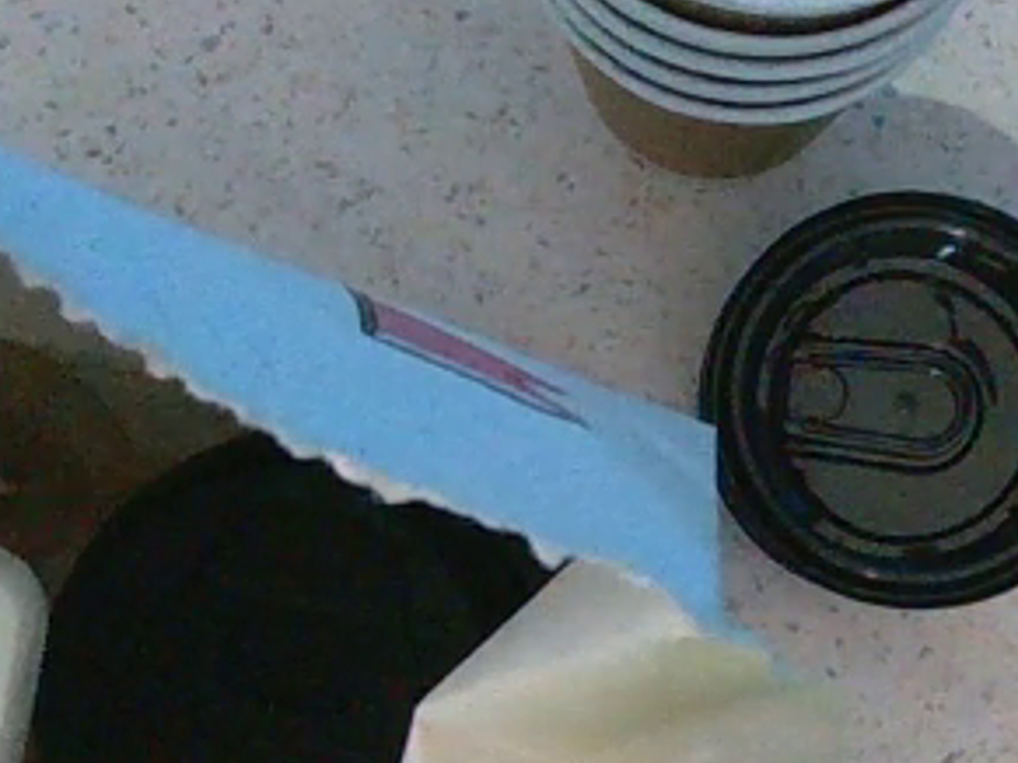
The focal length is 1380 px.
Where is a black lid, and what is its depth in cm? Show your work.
Location: (914, 386)
Endpoints: (850, 596), (979, 207)
Apparent size = √((979 − 850)² + (596 − 207)²) = 410 px
Real size ≈ 8.9 cm
Depth = focal length × real size ÷ apparent size = 1380 × 8.9 ÷ 410 = 30.0 cm
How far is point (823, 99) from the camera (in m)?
0.247
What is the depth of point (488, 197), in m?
0.339
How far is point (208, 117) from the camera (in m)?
0.339
